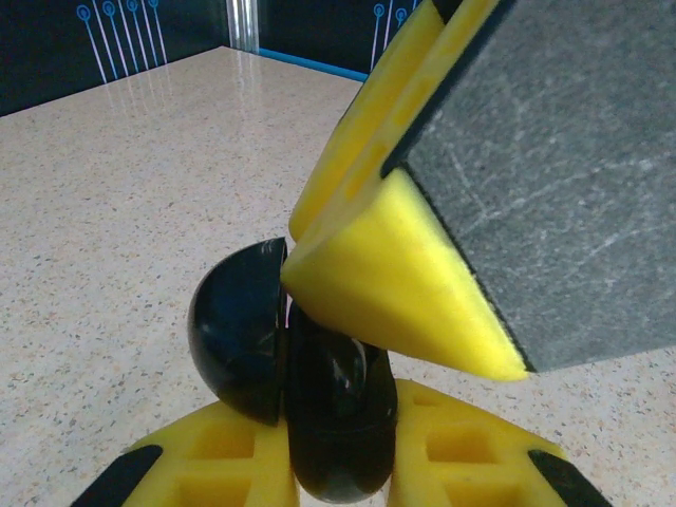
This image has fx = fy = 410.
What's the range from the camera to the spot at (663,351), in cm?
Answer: About 28.0 cm.
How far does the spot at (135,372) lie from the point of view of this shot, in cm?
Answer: Approximately 24.3 cm.
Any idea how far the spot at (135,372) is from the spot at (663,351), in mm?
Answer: Just about 346 mm.
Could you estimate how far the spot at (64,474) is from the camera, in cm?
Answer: 19.9 cm, roughly.
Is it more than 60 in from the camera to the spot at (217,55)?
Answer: Nope
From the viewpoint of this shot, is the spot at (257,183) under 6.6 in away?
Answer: Nope
